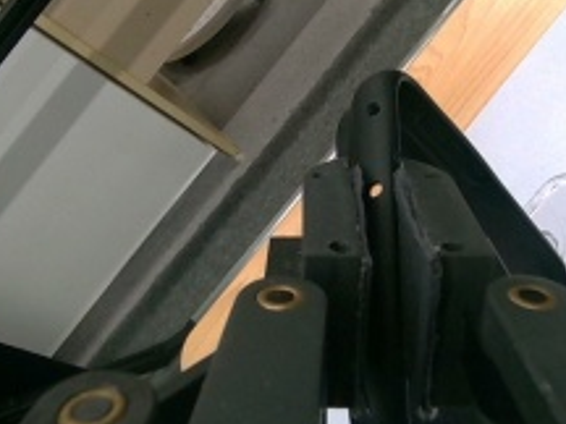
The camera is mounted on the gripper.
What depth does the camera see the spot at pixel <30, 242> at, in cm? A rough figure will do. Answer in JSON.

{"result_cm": 136}

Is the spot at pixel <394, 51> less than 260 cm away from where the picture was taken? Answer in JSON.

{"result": true}

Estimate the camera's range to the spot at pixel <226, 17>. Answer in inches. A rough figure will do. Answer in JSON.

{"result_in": 69}

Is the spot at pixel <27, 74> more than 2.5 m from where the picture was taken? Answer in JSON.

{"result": false}

